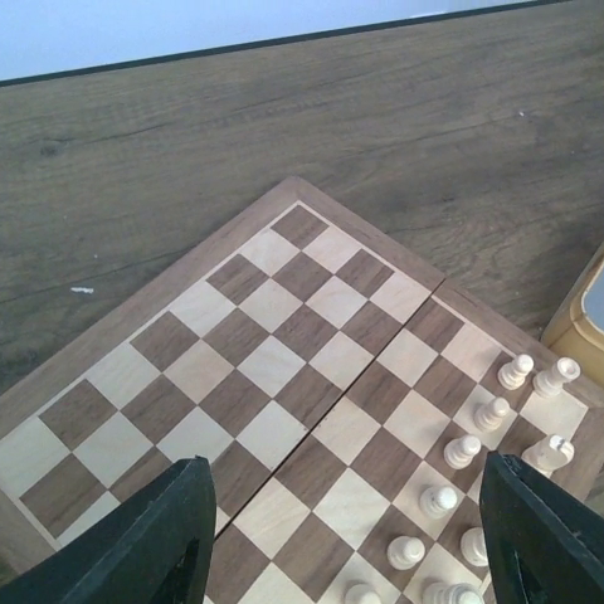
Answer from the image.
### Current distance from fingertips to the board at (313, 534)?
17.9 cm

